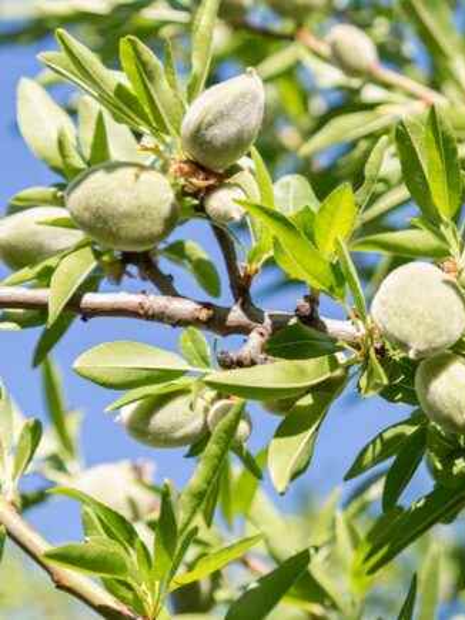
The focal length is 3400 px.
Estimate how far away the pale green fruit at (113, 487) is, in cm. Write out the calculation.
Endpoints: (67, 483), (152, 483)
Actual span ≈ 3.6 cm
Apparent span = 152 - 67 = 85 px
Distance from the camera = focal length · actual span / apparent span = 3400 · 3.6 / 85 = 144.0 cm
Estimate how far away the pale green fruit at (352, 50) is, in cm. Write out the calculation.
Endpoints: (328, 50), (377, 50)
Actual span ≈ 2.2 cm
Apparent span = 377 - 328 = 49 px
Distance from the camera = focal length · actual span / apparent span = 3400 · 2.2 / 49 = 152.7 cm
